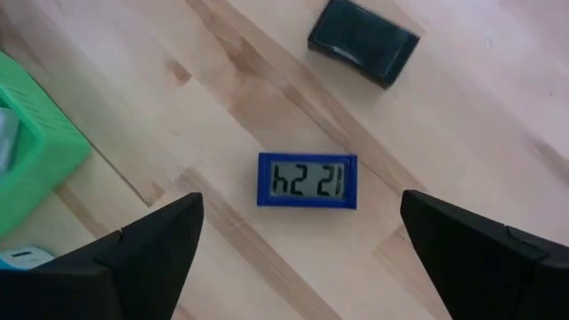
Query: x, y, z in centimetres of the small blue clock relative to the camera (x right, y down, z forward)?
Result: (1.6, 1.4, 18.1)
